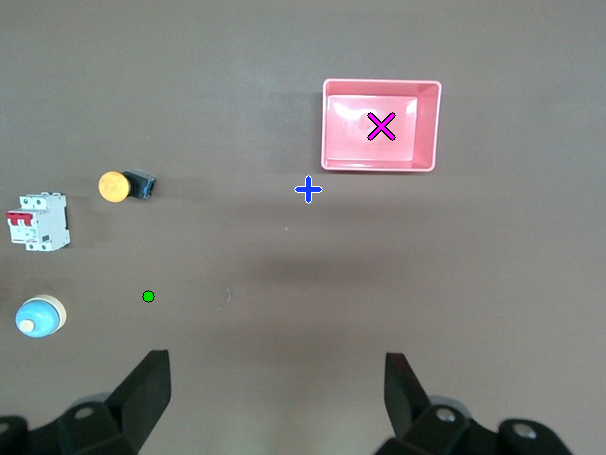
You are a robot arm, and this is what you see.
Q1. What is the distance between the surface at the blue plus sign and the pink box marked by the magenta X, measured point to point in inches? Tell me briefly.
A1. Looks like 5.4 in.

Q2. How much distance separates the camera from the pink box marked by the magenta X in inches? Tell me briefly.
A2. Somewhere near 20.5 in.

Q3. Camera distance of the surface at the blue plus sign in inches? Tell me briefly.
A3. Somewhere near 21.3 in.

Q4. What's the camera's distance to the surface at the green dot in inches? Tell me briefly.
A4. Close to 22.7 in.

